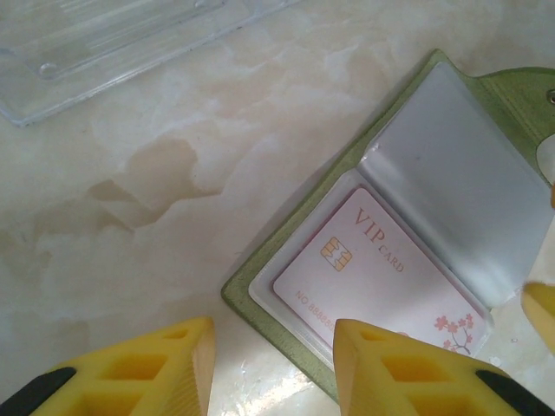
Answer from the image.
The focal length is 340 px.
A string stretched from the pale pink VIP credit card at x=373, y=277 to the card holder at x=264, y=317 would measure 4.6cm.
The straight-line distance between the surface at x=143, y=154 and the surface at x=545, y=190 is 19.6cm.
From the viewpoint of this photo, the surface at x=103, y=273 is 11.6cm away.
